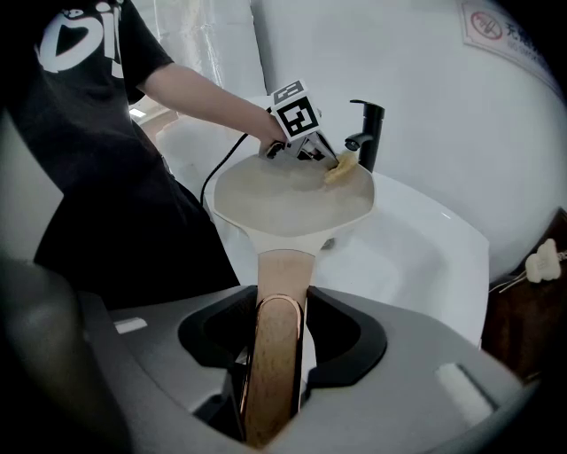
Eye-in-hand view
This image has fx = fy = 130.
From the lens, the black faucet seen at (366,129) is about 21 cm away.
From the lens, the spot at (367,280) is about 18 cm away.
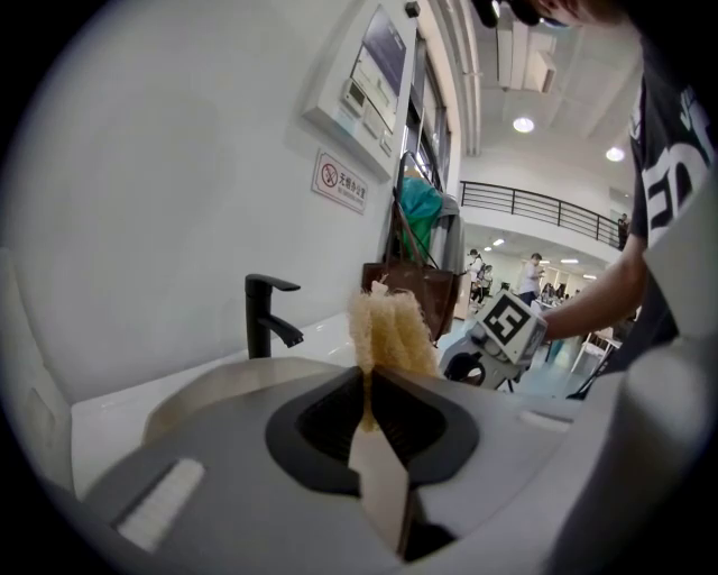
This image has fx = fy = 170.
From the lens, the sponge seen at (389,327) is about 11 cm away.
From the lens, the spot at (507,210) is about 339 cm away.
